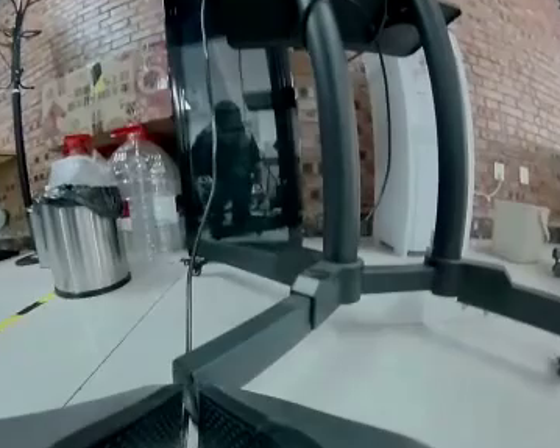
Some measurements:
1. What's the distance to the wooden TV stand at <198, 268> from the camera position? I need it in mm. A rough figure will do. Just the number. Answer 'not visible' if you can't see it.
not visible
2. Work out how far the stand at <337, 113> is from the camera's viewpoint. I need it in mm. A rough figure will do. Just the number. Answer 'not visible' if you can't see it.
331
